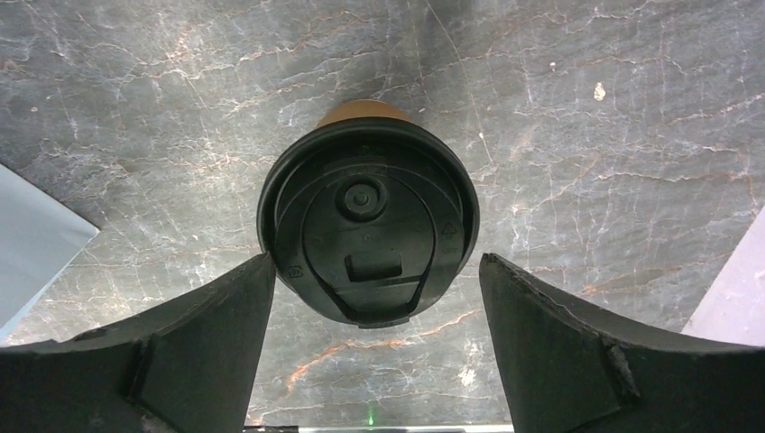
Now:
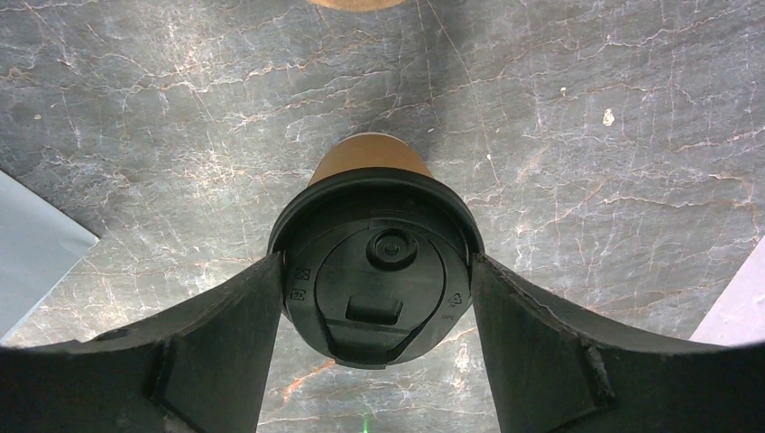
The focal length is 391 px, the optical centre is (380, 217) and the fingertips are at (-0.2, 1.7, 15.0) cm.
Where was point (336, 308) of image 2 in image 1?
[337, 274]
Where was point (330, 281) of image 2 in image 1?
[320, 249]
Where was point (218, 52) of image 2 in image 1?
[208, 38]
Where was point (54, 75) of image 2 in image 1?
[48, 66]
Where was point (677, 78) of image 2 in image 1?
[667, 49]
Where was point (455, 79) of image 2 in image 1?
[443, 58]
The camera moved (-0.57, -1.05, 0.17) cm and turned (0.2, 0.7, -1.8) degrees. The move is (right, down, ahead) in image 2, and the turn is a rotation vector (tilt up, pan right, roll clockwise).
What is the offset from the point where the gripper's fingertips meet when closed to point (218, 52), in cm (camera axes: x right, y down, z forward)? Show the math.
Same point in image 1: (208, 38)
Lens distortion: small
Corrected for the turn = (208, 38) rotated by (-0.2, -0.7, 1.8) degrees = (208, 33)
Shift in y = 33 − 52 = -19 px
Pixels from centre = 33 − 217 = -184 px
Depth = (focal length × move down − pixels from centre × move ahead) ÷ shift = (391 × (-1.05) − (-184) × 0.17) ÷ (-19) = (-410.55 − (-31.28)) ÷ (-19) = -379.27 ÷ (-19) = 20.0 cm
Right of the camera = (x − centre x) × depth ÷ focal length = (218 − 380) × 20.0 ÷ 391 = -8.3 cm
Down from the camera = (y − centre y) × depth ÷ focal length = (52 − 217) × 20.0 ÷ 391 = -8.4 cm
Offset = (right, down, depth) − fingertips = (-8.3, -8.4, 20.0) − (-0.2, 1.7, 15.0) = (-8.1, -10.1, 5.0) cm
Between the fingers? no
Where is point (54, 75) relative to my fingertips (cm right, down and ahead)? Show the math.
Same point in image 1: (48, 66)
Lens distortion: small
Corrected for the turn = (48, 66) rotated by (-0.2, -0.7, 1.8) degrees = (45, 55)
Shift in y = 55 − 75 = -20 px
Pixels from centre = 55 − 217 = -162 px
Depth = (focal length × move down − pixels from centre × move ahead) ÷ shift = (391 × (-1.05) − (-162) × 0.17) ÷ (-20) = (-410.55 − (-27.54)) ÷ (-20) = -383.01 ÷ (-20) = 19.2 cm
Right of the camera ≈ -16.2 cm
Down from the camera ≈ -7.1 cm
Offset = (right, down, depth) − fingertips = (-16.2, -7.1, 19.2) − (-0.2, 1.7, 15.0) = (-16.0, -8.8, 4.2) cm
Between the fingers? no
